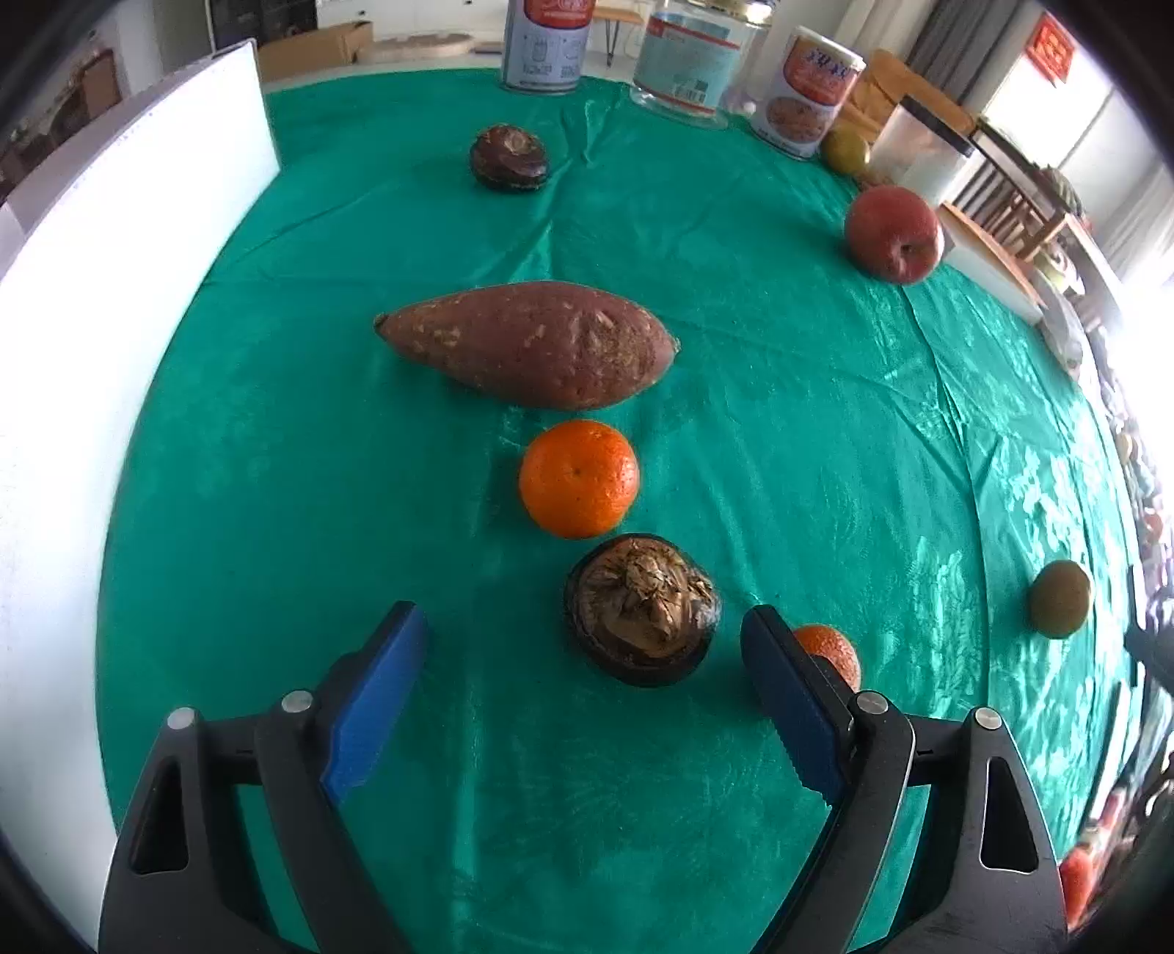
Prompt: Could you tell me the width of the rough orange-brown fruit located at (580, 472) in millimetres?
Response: I'd estimate 33 mm.

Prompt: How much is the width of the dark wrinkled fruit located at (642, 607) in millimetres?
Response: I'd put it at 42 mm.

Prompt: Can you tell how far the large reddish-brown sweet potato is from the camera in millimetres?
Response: I'd say 121 mm.

